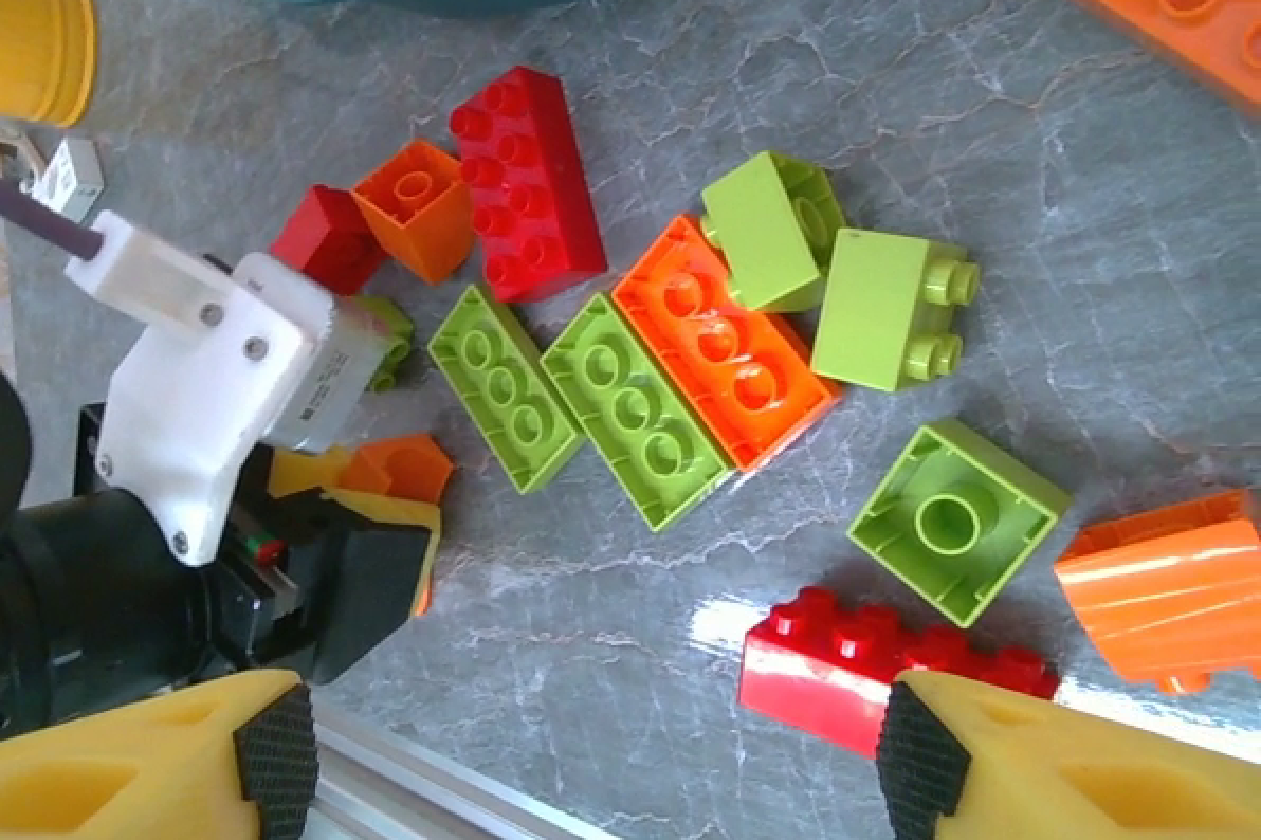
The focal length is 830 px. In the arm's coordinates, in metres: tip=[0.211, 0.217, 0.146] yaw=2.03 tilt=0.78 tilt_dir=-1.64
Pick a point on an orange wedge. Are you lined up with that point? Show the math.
Orange wedge: at (1166, 595)
Going straight down, the gripper lands at: (927, 527)
Offset right in the image ≈ 0.044 m
Offset up in the image ≈ -0.004 m
Image right, in the arm's axes = (cos(yaw), sin(yaw)) = (cos(2.03), sin(2.03)) = (-0.443, 0.896)
Image up, in the arm's axes = (-sin(yaw), cos(yaw)) = (-0.896, -0.443)
Move = offset right × image right + offset up × image up = 0.044 × (-0.443, 0.896) + (-0.004) × (-0.896, -0.443) = (-0.016, 0.041) m
New position = tip + move = (0.211, 0.217) + (-0.016, 0.041) = (0.195, 0.258) m
Length of the move = √((-0.016)² + 0.041²) = 0.044 m
Lined up (within 0.02 m)? 0.044 ≥ 0.02, so no
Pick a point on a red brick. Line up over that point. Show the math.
Red brick: at (817, 659)
Going straight down, the gripper lands at: (927, 527)
Offset right in the image ≈ -0.020 m
Offset up in the image ≈ -0.032 m
Image right, in the arm's axes = (cos(yaw), sin(yaw)) = (cos(2.03), sin(2.03)) = (-0.443, 0.896)
Image up, in the arm's axes = (-sin(yaw), cos(yaw)) = (-0.896, -0.443)
Move = offset right × image right + offset up × image up = -0.020 × (-0.443, 0.896) + (-0.032) × (-0.896, -0.443) = (0.038, -0.004) m
New position = tip + move = (0.211, 0.217) + (0.038, -0.004) = (0.249, 0.213) m
Length of the move = √(0.038² + (-0.004)²) = 0.038 m
Lined up before moving (within 0.02 m)? 0.038 ≥ 0.02, so no
